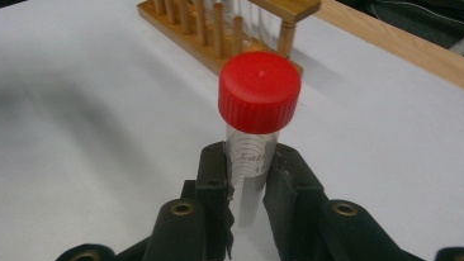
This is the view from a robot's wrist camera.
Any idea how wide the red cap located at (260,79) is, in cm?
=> To fit around the red cap located at (260,79), the fingers should spread 1.7 cm.
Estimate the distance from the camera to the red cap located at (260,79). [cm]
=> The red cap located at (260,79) has a depth from the camera of 6.0 cm.
